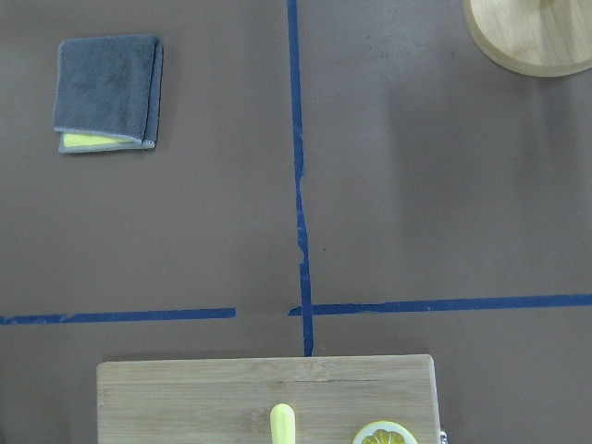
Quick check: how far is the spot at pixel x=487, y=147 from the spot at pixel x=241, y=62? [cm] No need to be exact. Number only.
26
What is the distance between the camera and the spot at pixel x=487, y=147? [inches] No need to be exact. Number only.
16
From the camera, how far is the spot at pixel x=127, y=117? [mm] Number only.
457
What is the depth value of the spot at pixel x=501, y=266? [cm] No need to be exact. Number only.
38
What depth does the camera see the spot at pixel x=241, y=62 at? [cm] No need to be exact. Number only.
45
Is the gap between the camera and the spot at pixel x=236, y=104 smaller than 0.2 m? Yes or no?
no
